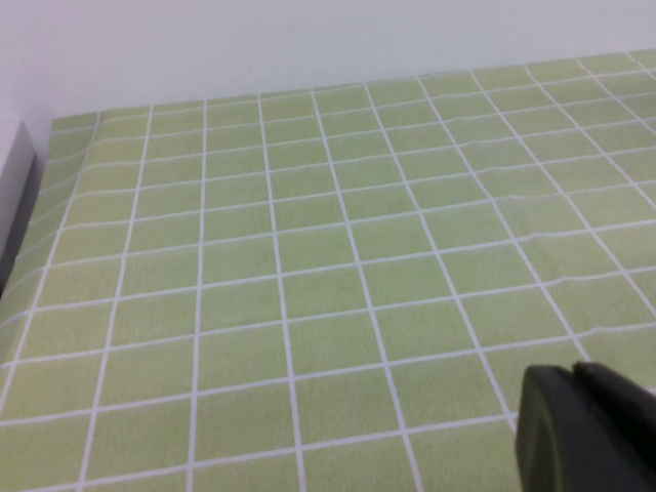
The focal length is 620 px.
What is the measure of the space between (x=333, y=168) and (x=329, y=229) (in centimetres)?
7.6

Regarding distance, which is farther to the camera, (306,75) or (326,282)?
(306,75)

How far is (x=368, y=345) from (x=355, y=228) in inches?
4.15

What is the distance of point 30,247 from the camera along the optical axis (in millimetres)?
438

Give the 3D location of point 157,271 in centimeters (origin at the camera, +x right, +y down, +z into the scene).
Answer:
(-10.8, 1.2, 39.2)

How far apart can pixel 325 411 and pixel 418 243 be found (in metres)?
0.139

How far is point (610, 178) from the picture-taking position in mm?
436

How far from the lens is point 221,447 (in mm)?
288

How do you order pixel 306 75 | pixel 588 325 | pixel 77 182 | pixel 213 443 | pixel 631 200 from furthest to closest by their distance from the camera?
pixel 306 75 → pixel 77 182 → pixel 631 200 → pixel 588 325 → pixel 213 443

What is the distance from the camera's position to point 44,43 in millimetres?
531

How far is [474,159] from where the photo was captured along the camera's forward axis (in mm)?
469

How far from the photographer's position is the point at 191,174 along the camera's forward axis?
0.481 m

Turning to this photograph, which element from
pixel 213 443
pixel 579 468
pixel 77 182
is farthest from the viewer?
pixel 77 182

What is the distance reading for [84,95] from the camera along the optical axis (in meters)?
0.565

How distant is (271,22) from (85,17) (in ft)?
0.502

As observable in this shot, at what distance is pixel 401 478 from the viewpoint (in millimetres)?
271

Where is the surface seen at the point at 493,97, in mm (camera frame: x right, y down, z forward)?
(142, -134, 544)

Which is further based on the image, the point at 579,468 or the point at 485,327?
the point at 485,327

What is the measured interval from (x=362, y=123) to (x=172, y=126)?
0.539 feet

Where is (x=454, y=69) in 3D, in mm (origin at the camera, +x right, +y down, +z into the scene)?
(117, -172, 589)

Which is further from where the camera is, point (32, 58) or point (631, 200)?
point (32, 58)

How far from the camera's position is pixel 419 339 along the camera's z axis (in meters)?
0.332

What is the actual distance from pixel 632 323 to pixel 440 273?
0.105 metres
